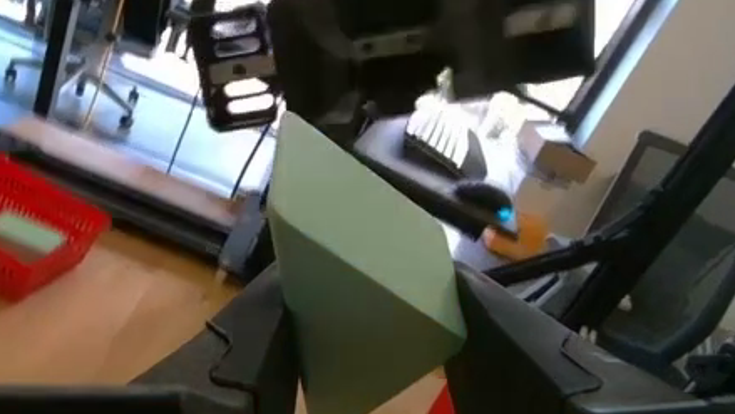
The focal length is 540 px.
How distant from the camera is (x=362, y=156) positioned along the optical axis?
41.12 inches

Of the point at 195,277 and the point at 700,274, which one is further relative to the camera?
the point at 700,274

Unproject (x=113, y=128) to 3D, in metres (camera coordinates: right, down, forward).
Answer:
(-1.313, -0.405, 2.666)

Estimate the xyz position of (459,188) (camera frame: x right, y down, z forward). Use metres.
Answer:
(0.177, -0.037, 1.079)

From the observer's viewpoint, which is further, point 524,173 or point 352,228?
point 524,173

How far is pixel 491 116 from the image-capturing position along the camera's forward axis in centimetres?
355.9

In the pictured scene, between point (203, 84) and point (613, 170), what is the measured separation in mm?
3372

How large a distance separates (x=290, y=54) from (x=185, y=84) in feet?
10.497

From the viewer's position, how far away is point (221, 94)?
26.8cm

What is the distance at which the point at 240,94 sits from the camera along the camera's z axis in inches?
10.68

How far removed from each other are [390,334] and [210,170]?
2.783 m

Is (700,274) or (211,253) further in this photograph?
(700,274)

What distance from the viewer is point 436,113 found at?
4.883 feet

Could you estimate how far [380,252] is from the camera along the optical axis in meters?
0.088

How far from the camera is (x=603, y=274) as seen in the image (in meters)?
0.655

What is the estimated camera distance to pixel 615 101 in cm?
321.5

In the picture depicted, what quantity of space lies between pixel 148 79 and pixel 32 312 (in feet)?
9.889

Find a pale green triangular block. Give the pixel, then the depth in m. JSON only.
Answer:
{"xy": [355, 277], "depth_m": 0.081}
